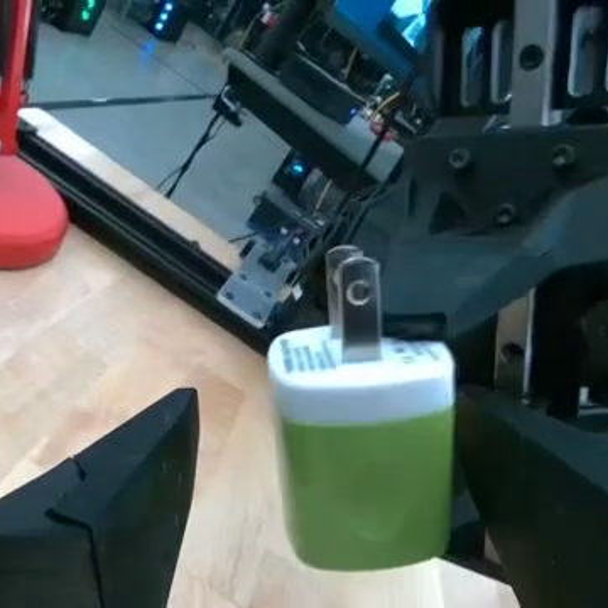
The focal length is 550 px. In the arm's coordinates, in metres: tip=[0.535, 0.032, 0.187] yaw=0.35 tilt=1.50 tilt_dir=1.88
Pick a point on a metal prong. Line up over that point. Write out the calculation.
Metal prong: pixel (360, 271)
Going straight down, the gripper lands at: (323, 405)
Gap right in the image ≈ -0.013 m (measured in the arm's xy plane; from this camera angle, the point appears right of the landing spot)
Gap up in the image ≈ -0.007 m (measured in the arm's xy plane; from this camera angle, the point appears above the landing spot)
Image right, in the arm's axes = (cos(yaw), sin(yaw)) = (cos(0.35), sin(0.35)) = (0.939, 0.343)
Image up, in the arm's axes = (-sin(yaw), cos(yaw)) = (-0.343, 0.939)
Move = gap right × image right + gap up × image up = -0.013 × (0.939, 0.343) + (-0.007) × (-0.343, 0.939) = (-0.010, -0.011) m
New position = tip + move = (0.535, 0.032) + (-0.010, -0.011) = (0.525, 0.021) m
Length of the move = √((-0.010)² + (-0.011)²) = 0.015 m
Already lined up (within 0.02 m)? 0.015 < 0.02, so yes
